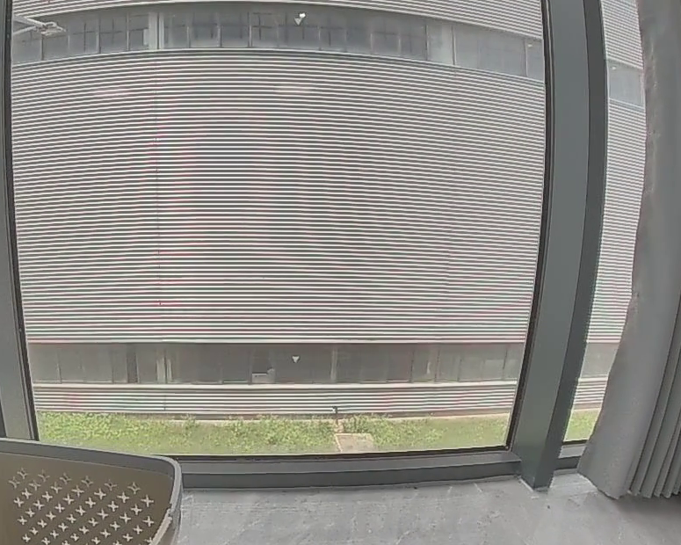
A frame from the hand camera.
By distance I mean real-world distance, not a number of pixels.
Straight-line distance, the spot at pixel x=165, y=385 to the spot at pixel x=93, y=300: 11.6 in.
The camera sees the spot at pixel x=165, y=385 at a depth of 43.4 in.
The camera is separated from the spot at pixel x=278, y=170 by 43.6 in.
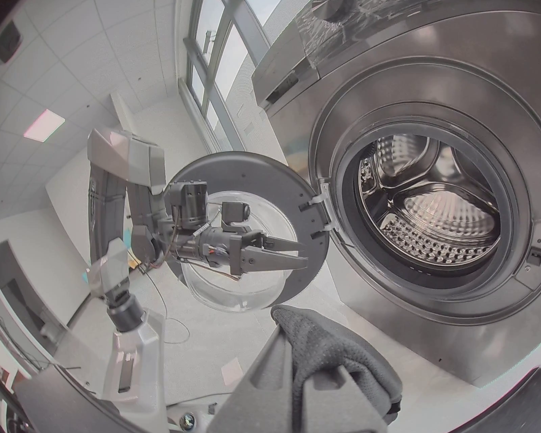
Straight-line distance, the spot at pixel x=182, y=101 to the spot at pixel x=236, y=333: 169.3 in.
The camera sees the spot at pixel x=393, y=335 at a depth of 15.5 in.
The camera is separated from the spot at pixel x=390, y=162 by 18.6 in.
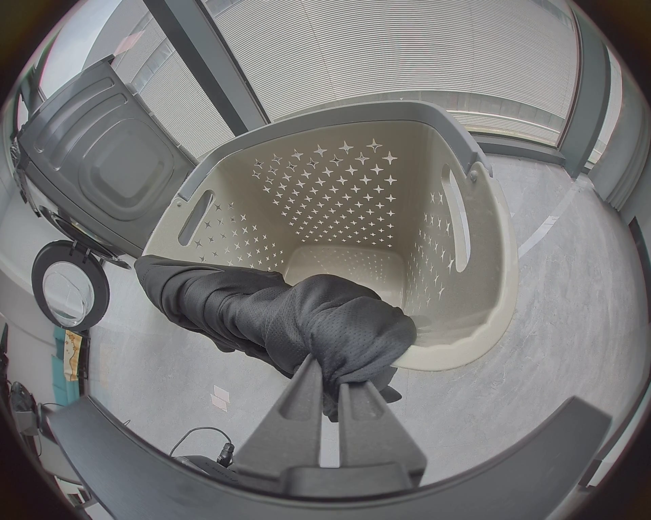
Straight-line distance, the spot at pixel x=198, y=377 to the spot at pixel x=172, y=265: 21.2 in.
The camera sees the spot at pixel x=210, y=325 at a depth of 5.4 in.
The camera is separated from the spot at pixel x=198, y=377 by 17.6 in.
